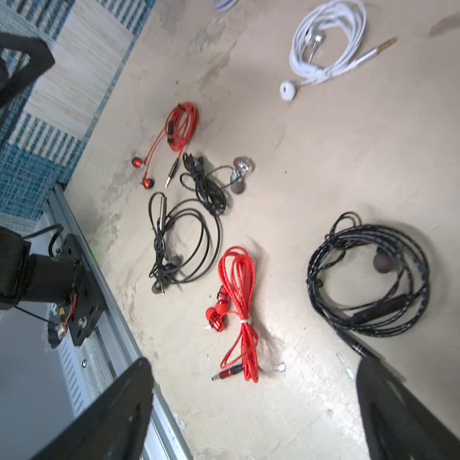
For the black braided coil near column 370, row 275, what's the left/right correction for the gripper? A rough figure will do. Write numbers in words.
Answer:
eight centimetres to the right
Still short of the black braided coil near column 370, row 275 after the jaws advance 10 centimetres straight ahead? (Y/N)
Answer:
N
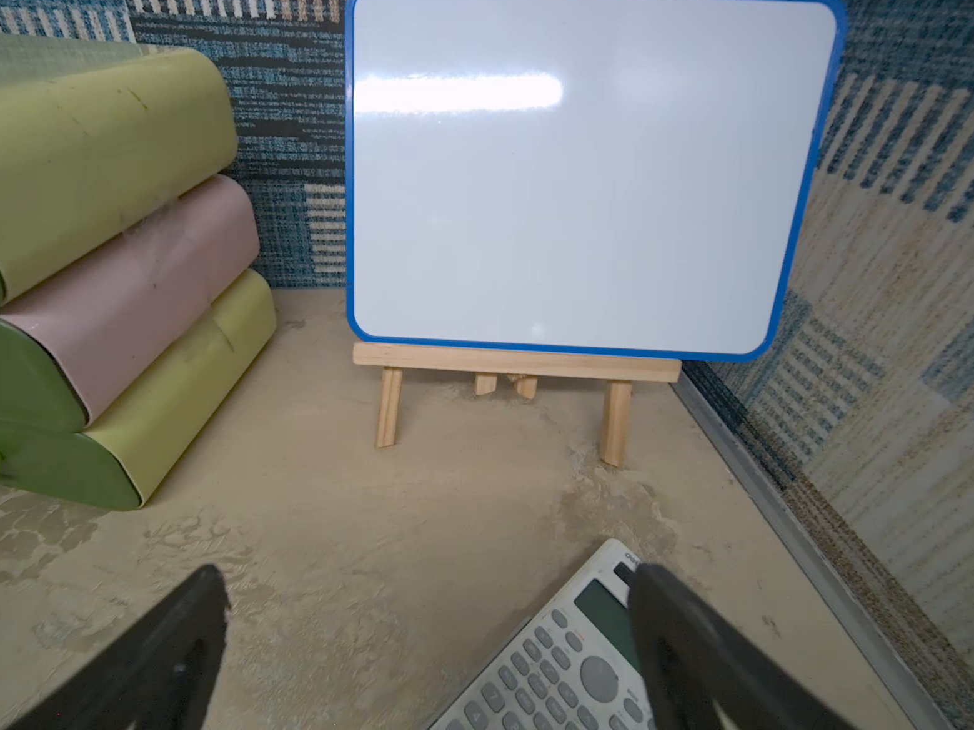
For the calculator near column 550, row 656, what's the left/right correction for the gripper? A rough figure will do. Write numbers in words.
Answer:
six centimetres to the right
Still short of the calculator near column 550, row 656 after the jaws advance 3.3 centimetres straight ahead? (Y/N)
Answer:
Y
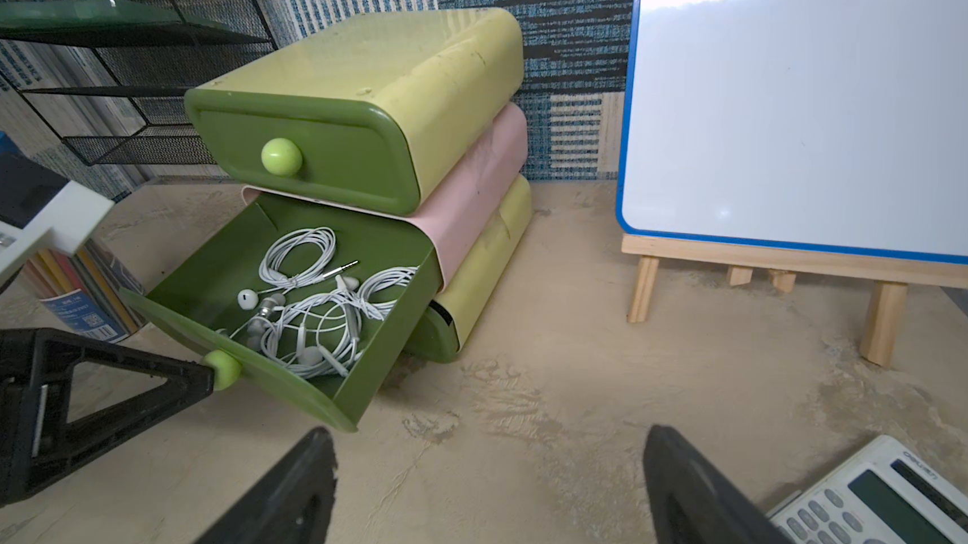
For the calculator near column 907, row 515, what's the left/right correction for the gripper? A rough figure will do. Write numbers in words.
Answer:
twenty-five centimetres to the right
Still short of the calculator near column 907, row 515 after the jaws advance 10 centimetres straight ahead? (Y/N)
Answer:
N
